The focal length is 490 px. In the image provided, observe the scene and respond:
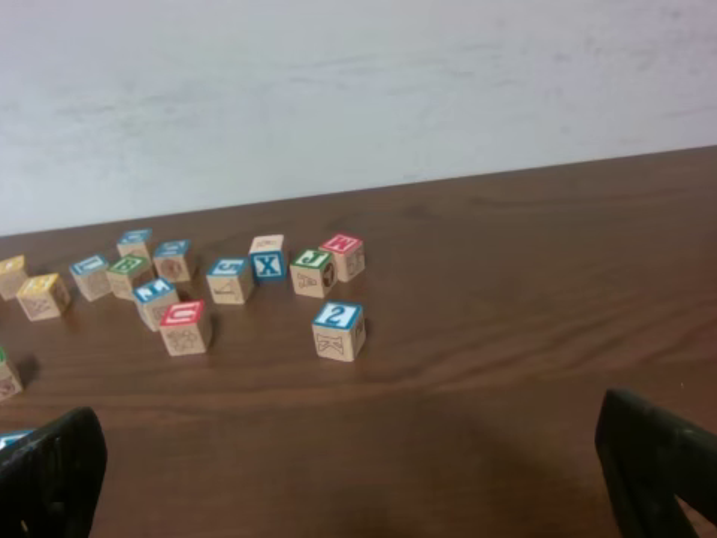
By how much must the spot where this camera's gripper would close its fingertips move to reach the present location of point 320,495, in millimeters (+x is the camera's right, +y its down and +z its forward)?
(-17, 90, 170)

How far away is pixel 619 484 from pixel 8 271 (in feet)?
1.782

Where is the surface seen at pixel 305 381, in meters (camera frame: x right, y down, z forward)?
(-0.037, 0.079, 0.340)

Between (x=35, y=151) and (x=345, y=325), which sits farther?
(x=35, y=151)

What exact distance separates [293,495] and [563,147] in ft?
1.754

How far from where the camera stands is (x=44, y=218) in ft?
1.986

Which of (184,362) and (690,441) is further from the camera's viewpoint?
(184,362)

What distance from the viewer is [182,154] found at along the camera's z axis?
1.901 feet

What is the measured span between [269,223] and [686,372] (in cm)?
41.5

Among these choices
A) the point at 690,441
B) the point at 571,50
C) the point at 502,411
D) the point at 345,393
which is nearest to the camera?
the point at 690,441

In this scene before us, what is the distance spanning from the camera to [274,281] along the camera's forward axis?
45.5 centimetres

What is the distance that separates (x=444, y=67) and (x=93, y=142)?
42.2 cm

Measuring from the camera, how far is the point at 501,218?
51.8cm

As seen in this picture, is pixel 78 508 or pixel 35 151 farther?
pixel 35 151

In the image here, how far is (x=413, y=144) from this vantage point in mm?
598

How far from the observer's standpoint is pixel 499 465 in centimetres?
27.1

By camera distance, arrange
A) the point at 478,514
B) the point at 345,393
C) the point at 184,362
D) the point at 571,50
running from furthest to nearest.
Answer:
the point at 571,50
the point at 184,362
the point at 345,393
the point at 478,514

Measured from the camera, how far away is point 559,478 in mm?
261

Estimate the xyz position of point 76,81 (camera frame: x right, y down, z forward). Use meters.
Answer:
(-0.316, -0.211, 0.527)

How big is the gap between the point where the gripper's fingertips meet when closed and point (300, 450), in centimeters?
21.2

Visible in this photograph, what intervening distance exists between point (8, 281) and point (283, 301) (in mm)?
284

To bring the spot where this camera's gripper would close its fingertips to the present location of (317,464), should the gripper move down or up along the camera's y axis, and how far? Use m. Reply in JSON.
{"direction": "down", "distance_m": 0.080}

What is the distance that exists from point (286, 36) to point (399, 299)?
12.65 inches

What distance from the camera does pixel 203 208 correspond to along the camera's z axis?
61.7 cm

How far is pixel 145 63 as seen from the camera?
0.524 meters

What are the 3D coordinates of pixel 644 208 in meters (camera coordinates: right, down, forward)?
(0.294, -0.062, 0.508)

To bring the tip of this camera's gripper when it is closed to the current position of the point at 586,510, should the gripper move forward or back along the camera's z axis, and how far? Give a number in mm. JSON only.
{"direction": "forward", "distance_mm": 151}
